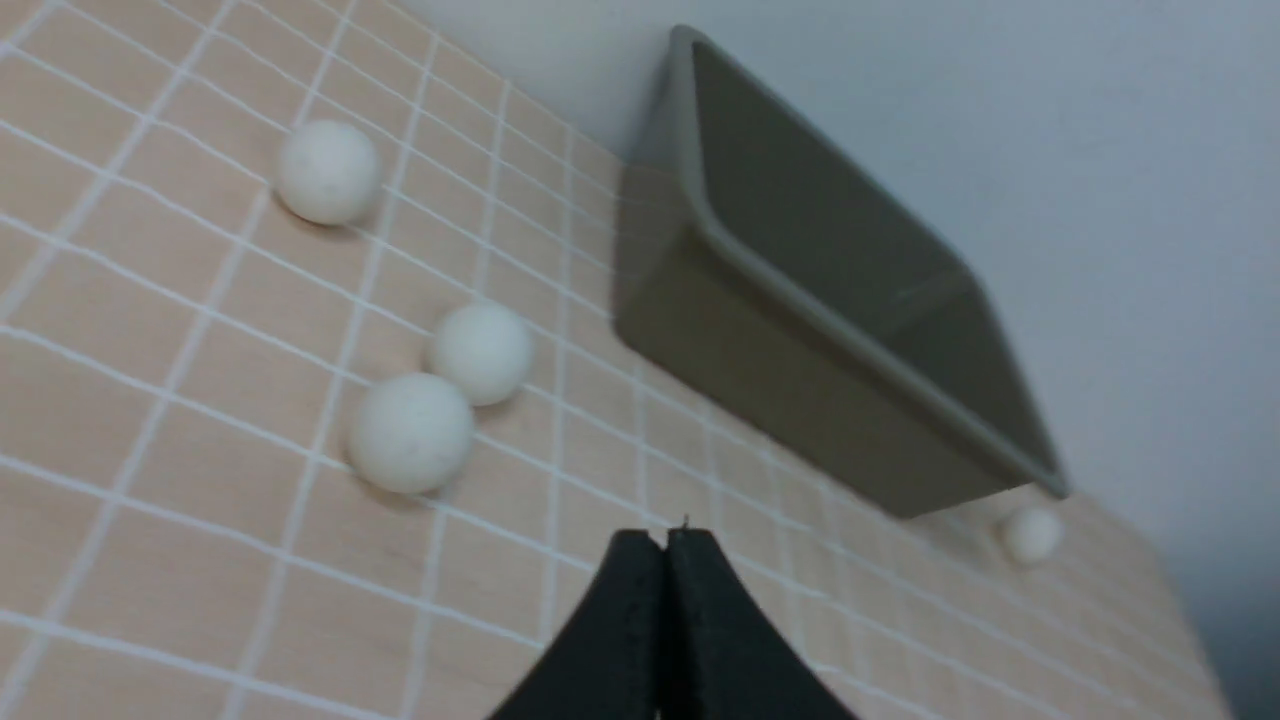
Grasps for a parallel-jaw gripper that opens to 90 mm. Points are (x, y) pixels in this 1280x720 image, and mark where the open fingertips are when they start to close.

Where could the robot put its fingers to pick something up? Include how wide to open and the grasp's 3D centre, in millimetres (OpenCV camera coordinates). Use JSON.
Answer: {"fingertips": [[325, 389], [451, 519]], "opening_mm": 61, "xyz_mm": [-87, 29, 309]}

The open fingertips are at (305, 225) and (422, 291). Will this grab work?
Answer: No

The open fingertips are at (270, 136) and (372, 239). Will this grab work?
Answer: Yes

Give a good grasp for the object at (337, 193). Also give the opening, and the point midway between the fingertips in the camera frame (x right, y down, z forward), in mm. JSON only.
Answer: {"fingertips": [[236, 130], [385, 252]], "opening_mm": 70, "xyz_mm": [-130, -70, 356]}

